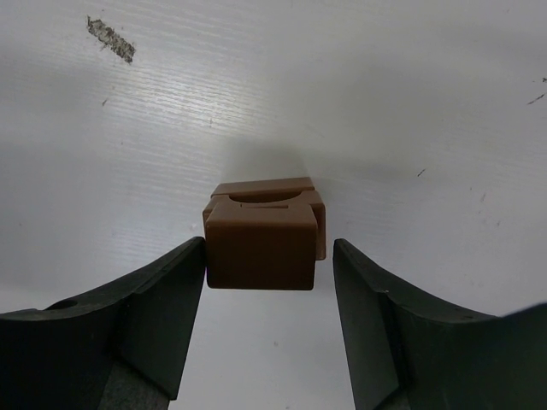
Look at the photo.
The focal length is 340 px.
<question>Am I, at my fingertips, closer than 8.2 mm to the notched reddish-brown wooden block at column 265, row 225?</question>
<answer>No.</answer>
